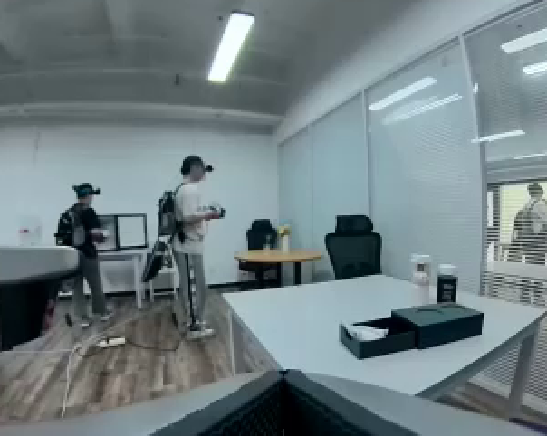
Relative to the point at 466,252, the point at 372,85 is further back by 2.8 ft.
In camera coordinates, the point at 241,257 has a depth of 9.1 ft.
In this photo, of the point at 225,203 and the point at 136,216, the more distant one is the point at 225,203.
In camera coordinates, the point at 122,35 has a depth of 9.4 ft.
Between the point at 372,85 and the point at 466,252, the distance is 5.7 ft.
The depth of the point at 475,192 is 4.9 ft.
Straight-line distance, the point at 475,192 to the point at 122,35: 13.2 ft.
